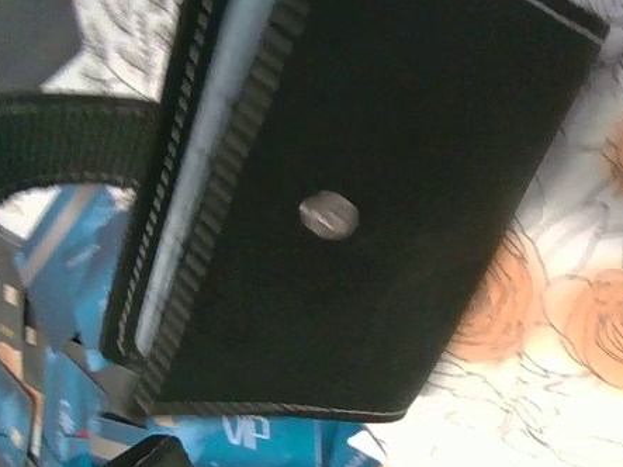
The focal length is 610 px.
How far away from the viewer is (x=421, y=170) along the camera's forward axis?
113mm

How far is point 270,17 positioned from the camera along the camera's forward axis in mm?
93

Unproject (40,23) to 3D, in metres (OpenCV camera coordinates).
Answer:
(-0.116, -0.091, 0.286)

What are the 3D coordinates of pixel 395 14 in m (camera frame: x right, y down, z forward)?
(0.014, -0.035, 0.096)

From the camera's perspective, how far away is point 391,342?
13.8 cm

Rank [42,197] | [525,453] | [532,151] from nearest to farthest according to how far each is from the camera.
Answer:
1. [532,151]
2. [525,453]
3. [42,197]

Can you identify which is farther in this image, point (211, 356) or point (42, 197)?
point (42, 197)

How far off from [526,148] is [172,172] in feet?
0.221

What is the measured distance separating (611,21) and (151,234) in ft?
0.334

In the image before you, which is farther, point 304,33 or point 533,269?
point 533,269

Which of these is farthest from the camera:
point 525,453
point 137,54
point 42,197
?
point 42,197

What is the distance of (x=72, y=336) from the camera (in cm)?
28.7

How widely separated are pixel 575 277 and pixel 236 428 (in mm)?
130

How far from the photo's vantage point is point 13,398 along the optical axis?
0.338 m

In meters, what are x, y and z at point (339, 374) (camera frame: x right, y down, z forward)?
(0.007, 0.032, 0.139)

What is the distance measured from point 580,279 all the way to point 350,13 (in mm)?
77

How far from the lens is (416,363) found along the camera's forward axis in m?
0.145

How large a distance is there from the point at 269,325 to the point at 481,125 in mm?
57

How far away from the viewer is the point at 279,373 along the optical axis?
0.434 ft

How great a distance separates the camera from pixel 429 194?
4.60 inches

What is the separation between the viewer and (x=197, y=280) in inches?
4.48

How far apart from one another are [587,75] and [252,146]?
0.075 metres

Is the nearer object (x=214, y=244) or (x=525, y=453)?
(x=214, y=244)
